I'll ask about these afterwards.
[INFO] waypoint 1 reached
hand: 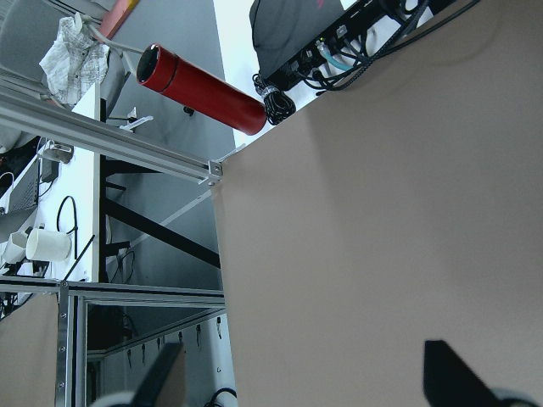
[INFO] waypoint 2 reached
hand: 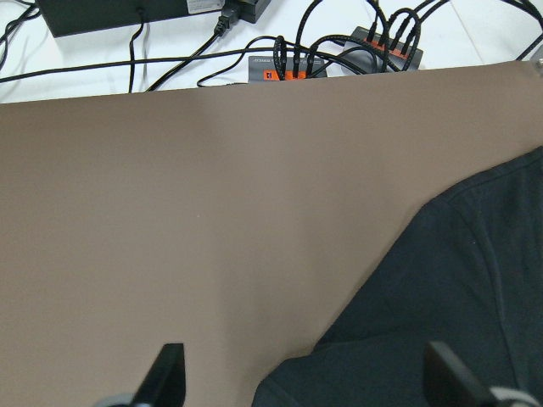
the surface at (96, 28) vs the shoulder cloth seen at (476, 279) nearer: shoulder cloth seen at (476, 279)
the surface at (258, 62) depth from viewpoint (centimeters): 39.1
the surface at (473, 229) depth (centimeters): 29.7
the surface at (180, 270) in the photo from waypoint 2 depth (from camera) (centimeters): 26.7
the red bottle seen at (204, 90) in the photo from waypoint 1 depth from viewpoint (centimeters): 61.5
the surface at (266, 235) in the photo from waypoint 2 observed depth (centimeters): 28.3
